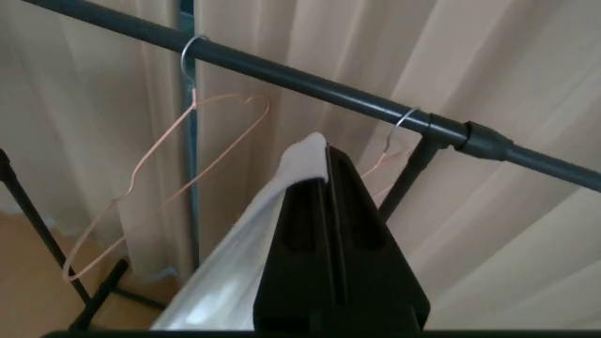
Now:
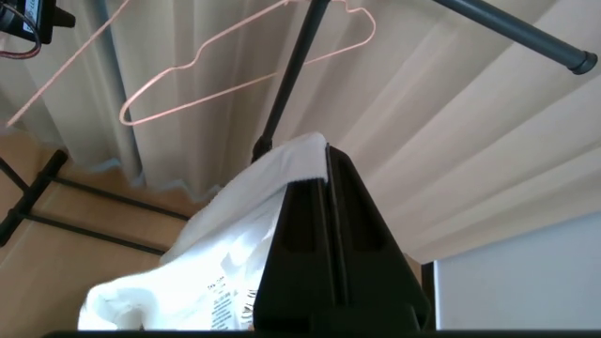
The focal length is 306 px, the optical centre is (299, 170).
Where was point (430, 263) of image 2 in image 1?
out of view
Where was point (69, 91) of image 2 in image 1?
[142, 211]
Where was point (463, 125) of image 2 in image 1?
[544, 244]
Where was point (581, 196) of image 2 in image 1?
out of view
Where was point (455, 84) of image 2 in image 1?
[531, 206]
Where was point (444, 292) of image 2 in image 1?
out of view
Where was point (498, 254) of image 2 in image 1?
out of view
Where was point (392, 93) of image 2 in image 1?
[460, 214]
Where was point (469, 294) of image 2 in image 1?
out of view
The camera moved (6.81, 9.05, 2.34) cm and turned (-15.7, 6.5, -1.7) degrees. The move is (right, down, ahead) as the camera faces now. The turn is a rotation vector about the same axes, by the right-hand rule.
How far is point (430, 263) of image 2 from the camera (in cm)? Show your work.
Same point in image 1: out of view, so can't triangulate
Estimated depth ≈ 147.7 cm
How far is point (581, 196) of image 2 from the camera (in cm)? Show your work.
Same point in image 1: out of view, so can't triangulate
Estimated depth ≈ 84.9 cm
